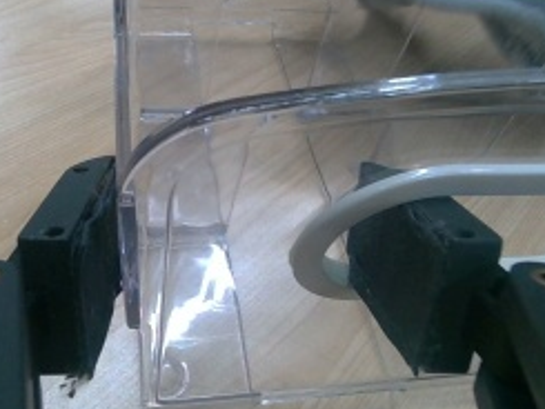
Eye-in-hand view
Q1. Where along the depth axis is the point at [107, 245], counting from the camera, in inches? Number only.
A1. 3.5

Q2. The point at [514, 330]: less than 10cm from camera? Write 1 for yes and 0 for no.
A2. 1

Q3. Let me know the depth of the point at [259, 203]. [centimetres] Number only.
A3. 23.3

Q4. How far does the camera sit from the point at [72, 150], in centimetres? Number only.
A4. 23.3

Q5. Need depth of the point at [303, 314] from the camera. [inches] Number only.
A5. 8.1

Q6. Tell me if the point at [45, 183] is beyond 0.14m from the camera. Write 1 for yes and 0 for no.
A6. 1

